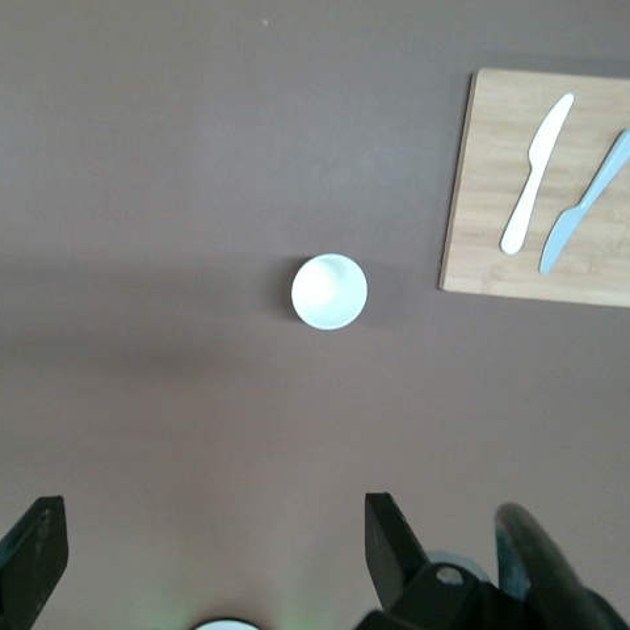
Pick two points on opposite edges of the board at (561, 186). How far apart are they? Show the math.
Physical size ~ 24.0 cm
Edge pixels: (552, 299), (571, 75)
Size in the image = sqrt((571 - 552)**2 + (299 - 75)**2) = 225 px
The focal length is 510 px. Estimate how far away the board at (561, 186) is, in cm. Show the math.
Distance from the camera = focal length * physical size / size in the image = 510 * 24.0 / 225 = 54.4 cm
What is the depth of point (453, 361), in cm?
61.3
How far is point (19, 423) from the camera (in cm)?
64.3
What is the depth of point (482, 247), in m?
0.570
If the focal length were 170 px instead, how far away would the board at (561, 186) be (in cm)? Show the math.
Distance from the camera = focal length * physical size / size in the image = 170 * 24.0 / 225 = 18.1 cm
